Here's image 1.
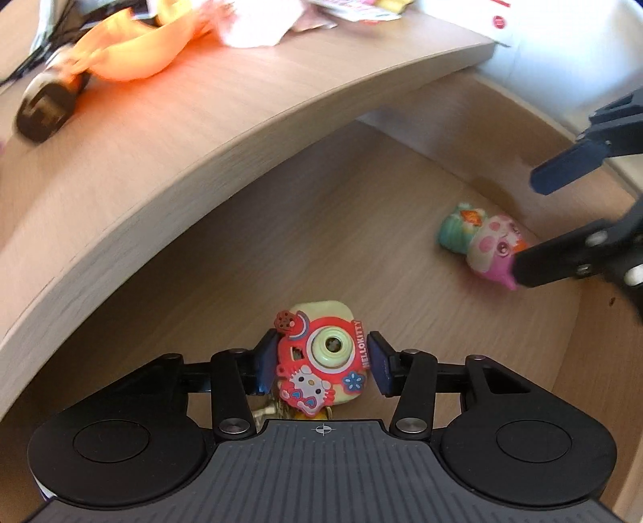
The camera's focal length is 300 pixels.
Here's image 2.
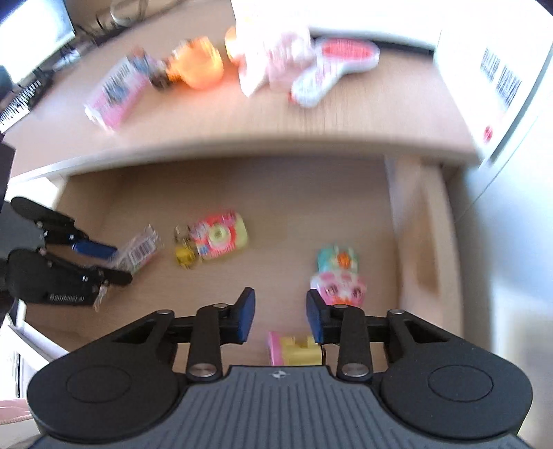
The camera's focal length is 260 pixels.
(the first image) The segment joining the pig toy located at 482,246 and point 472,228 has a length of 0.016 m.
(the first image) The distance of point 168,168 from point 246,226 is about 0.134 m.
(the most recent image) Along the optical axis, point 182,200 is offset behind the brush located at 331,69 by 0.122 m.
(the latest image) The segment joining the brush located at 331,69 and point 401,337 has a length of 0.195 m.
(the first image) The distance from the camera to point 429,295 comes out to 0.194 m.
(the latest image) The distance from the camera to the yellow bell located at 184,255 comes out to 0.267 m.
